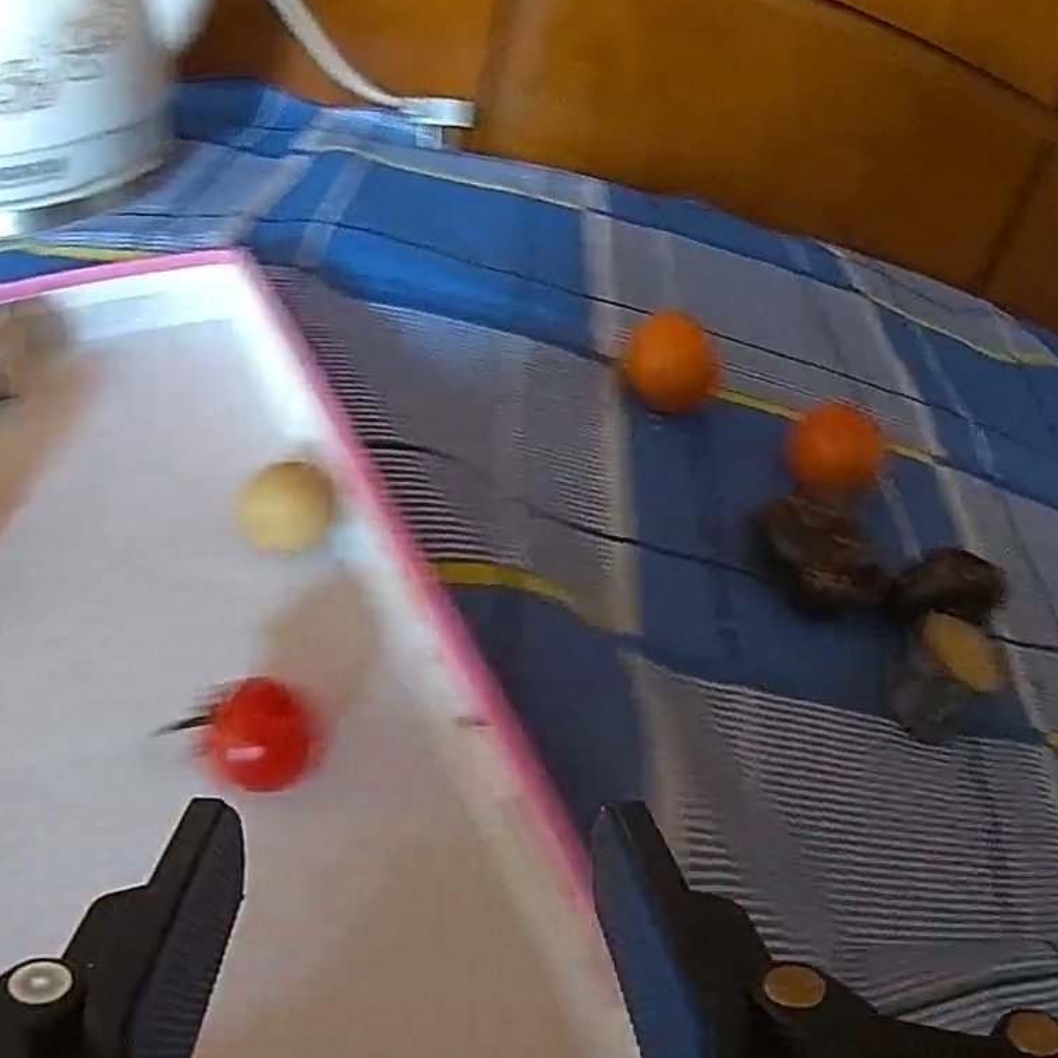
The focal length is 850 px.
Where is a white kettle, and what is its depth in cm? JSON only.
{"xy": [17, 46], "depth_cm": 28.2}
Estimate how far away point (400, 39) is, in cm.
44.8
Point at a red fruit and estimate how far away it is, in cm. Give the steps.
Position in the image: (262, 731)
Edge pixels: (221, 775), (300, 697)
Apparent size = √((300 - 221)² + (775 - 697)²) = 111 px
True size ≈ 2.4 cm
Distance from the camera = focal length × true size / apparent size = 850 × 2.4 / 111 = 18.4 cm
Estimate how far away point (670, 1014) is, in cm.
7.5
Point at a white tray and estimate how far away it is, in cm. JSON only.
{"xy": [9, 830], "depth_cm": 17.4}
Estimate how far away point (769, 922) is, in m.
0.17
